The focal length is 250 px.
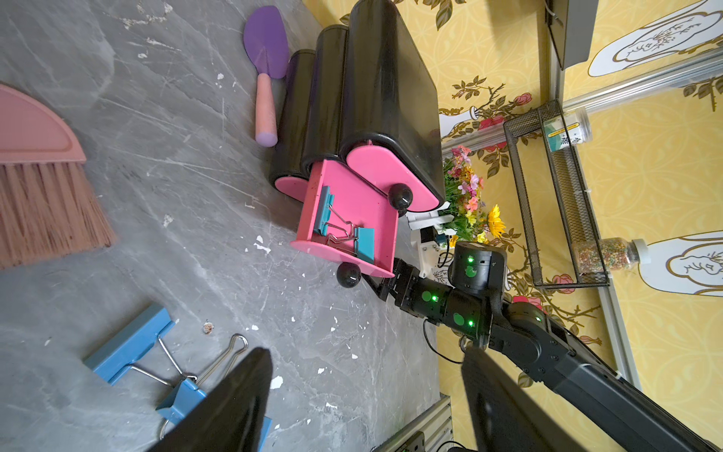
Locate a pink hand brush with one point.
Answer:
(38, 187)

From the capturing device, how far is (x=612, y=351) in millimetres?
560

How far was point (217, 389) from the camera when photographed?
76 millimetres

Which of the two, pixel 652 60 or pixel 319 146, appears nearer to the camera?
pixel 319 146

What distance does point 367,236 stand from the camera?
335 mm

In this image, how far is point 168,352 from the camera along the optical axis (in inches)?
8.60

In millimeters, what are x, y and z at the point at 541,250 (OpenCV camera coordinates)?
(486, 79, 685)

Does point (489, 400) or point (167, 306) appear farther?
point (167, 306)

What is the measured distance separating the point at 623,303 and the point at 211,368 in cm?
80.8

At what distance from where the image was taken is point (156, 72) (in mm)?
247

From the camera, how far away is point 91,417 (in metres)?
0.178

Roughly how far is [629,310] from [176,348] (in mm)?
840

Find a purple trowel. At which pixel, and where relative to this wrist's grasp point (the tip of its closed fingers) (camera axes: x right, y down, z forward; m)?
(265, 47), offset (-0.137, -0.277, 0.259)

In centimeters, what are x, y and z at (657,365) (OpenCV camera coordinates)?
(61.0, 28.3, 52.0)

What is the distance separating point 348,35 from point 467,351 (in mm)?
352

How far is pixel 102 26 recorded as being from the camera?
21.9 cm

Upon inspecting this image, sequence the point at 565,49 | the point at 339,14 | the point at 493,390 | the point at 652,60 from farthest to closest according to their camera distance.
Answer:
the point at 652,60 > the point at 339,14 > the point at 565,49 > the point at 493,390

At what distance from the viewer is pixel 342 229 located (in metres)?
0.310

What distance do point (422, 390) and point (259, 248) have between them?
1.720 ft
